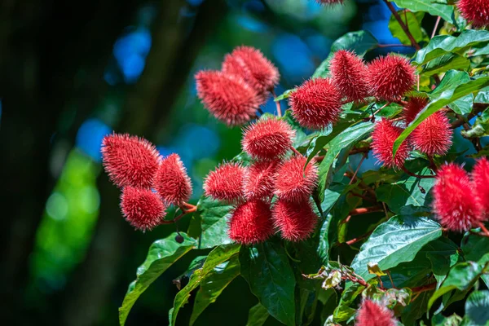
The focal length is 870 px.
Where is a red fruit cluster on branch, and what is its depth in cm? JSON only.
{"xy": [143, 176], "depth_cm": 65.2}
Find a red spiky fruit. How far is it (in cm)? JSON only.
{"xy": [227, 97], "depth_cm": 66.9}
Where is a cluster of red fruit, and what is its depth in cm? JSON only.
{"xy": [267, 186], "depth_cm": 59.6}
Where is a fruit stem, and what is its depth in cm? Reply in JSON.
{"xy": [415, 174], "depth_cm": 58.8}
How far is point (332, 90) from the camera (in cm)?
58.4
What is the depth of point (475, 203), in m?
0.483
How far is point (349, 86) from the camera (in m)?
0.576
